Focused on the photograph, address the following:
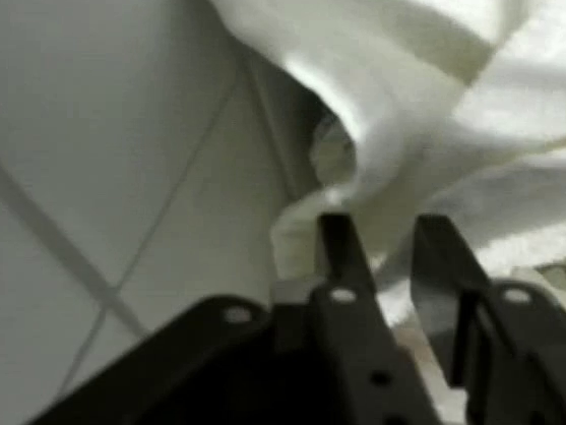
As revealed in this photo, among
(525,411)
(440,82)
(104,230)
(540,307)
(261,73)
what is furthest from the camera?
(261,73)

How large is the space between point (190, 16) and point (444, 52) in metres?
0.07

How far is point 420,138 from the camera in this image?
179 mm

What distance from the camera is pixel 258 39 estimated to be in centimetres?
16.8

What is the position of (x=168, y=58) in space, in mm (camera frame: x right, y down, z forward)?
(-26, -35, 166)

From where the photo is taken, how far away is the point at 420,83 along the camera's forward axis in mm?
180

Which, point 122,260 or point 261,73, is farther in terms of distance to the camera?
point 261,73

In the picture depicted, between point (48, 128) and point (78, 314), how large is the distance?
4.5 cm

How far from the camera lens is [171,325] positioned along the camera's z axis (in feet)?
0.39

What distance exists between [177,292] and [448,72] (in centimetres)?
9.1

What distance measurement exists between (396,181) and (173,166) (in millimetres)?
56

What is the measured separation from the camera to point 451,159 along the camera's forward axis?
18.2cm

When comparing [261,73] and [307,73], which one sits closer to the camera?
[307,73]

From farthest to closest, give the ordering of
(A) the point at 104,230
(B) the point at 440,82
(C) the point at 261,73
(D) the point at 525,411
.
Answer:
(C) the point at 261,73, (B) the point at 440,82, (A) the point at 104,230, (D) the point at 525,411

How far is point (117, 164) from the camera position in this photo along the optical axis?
0.16 metres

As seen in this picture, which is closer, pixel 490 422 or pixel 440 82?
pixel 490 422

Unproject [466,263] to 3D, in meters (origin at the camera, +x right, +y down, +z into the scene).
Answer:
(0.035, 0.010, 0.145)

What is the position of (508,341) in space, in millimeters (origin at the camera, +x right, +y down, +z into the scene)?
(35, 20, 118)

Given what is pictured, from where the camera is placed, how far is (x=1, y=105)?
0.12m

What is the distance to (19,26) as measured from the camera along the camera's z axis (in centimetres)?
12.3

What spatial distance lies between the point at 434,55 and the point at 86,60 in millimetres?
92

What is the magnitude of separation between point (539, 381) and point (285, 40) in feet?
0.31

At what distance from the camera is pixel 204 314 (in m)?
0.12
